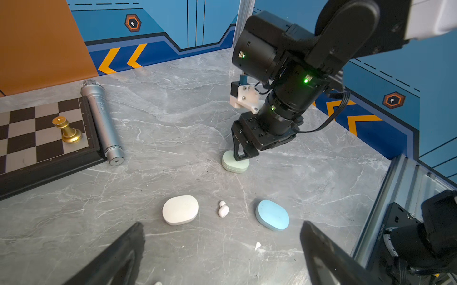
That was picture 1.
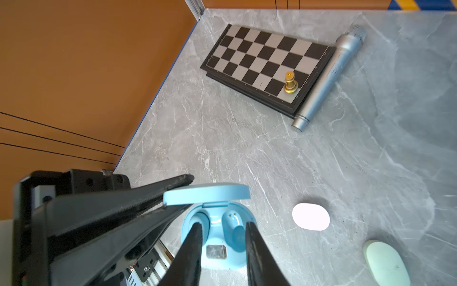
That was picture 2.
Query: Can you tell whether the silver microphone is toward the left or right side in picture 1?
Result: Left.
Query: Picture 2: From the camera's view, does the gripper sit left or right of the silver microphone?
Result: Left.
